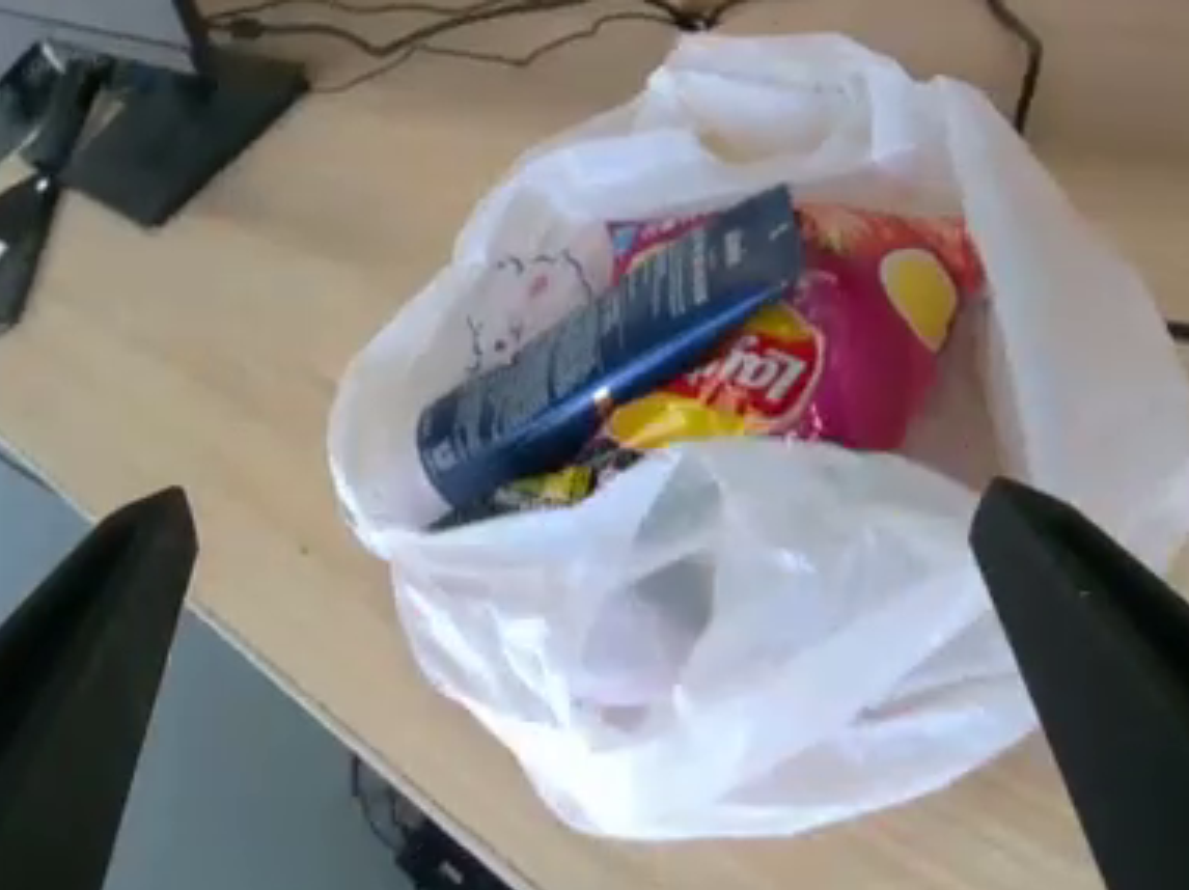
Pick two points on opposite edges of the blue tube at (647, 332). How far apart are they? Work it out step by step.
Actual size ≈ 16.2 cm
Edges: (431, 479), (794, 233)
Size in pixels = √((794 − 431)² + (479 − 233)²) = 439 px
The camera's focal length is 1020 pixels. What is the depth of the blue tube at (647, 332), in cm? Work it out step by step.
Distance = focal length × actual size ÷ size in pixels = 1020 × 16.2 ÷ 439 = 37.6 cm
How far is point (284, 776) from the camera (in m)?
1.60
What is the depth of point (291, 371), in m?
0.61
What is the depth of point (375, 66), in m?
0.81
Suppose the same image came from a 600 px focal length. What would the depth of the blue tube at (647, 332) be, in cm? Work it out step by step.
Distance = focal length × actual size ÷ size in pixels = 600 × 16.2 ÷ 439 = 22.1 cm
